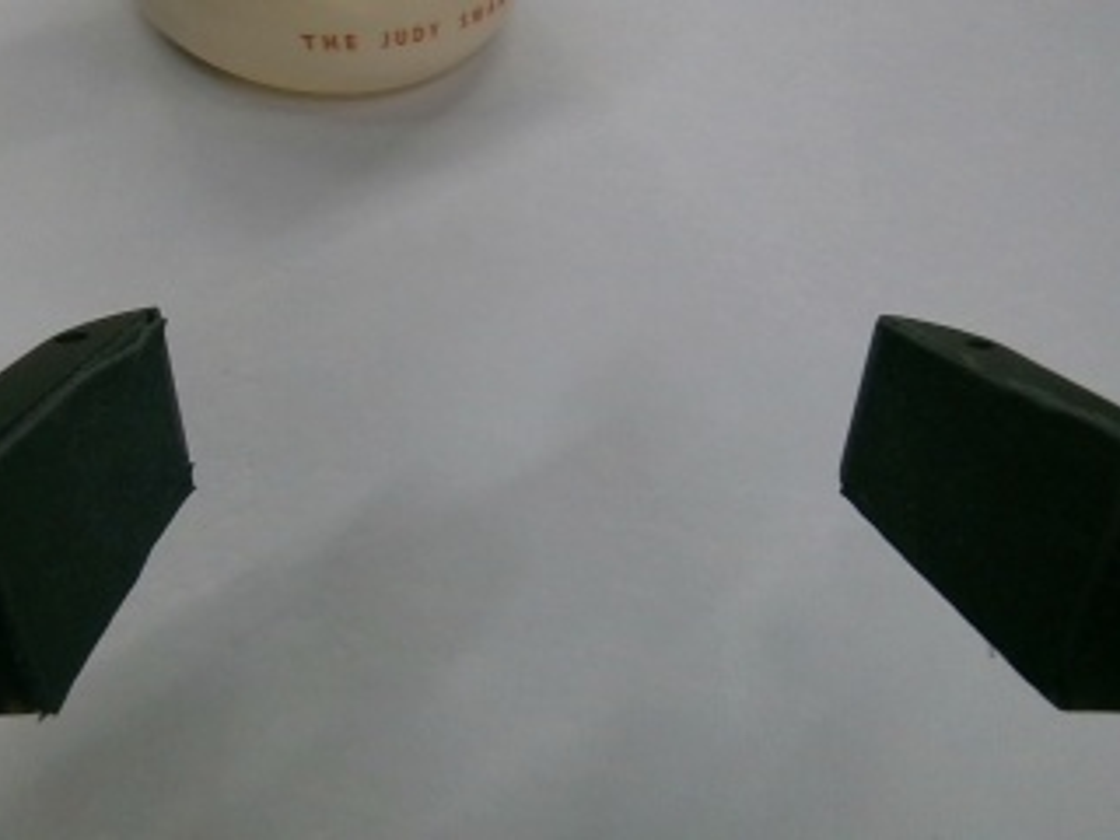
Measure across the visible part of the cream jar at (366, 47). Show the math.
Real span ≈ 6.9 cm
Edges: (183, 47), (477, 47)
Span in the image = 477 − 183 = 294 px
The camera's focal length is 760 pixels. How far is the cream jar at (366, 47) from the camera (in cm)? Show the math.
Distance from the camera = focal length × real span / span in the image = 760 × 6.9 / 294 = 17.8 cm
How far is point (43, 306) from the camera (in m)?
0.149
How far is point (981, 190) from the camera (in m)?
0.203
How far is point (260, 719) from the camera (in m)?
0.119
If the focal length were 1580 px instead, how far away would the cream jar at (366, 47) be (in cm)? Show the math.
Distance from the camera = focal length × real span / span in the image = 1580 × 6.9 / 294 = 37.1 cm
